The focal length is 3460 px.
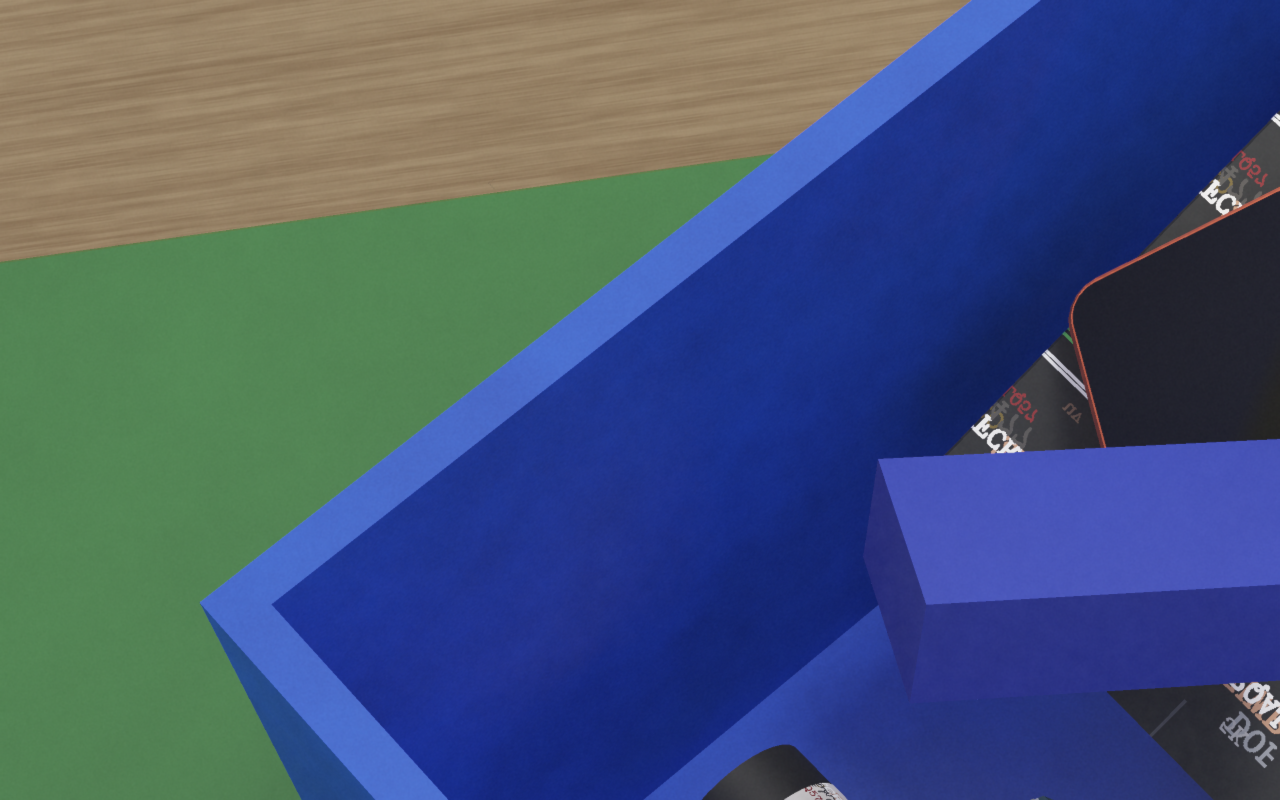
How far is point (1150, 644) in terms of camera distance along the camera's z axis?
76.0 cm

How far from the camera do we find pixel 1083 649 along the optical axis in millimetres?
757

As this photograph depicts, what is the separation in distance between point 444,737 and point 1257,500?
0.665 ft

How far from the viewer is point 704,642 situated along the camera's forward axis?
89.8 centimetres

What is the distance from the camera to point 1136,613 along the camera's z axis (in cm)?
75.3

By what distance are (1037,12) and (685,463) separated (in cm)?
13.5

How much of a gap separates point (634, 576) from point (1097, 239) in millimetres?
156

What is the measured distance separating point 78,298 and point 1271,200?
39.1 cm

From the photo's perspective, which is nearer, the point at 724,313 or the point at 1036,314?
the point at 724,313

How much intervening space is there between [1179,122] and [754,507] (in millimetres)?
148

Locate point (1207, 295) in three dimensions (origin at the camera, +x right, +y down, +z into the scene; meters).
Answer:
(0.135, -0.025, 0.826)

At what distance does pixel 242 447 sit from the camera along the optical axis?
1.015 metres

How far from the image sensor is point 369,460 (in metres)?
1.007

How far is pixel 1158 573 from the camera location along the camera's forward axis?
754 mm

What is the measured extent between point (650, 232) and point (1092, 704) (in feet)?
0.667

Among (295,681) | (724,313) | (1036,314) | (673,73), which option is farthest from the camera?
(673,73)

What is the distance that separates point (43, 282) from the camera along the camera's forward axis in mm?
1052

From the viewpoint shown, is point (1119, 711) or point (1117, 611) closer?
point (1117, 611)

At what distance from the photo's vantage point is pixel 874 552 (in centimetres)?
78.5

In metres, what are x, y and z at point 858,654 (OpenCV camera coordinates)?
(0.060, 0.070, 0.953)

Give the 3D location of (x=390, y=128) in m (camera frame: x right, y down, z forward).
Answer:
(-0.114, -0.124, 1.583)

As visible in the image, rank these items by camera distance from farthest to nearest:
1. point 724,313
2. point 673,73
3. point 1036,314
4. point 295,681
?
point 673,73 → point 1036,314 → point 724,313 → point 295,681

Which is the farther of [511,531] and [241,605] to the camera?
[511,531]
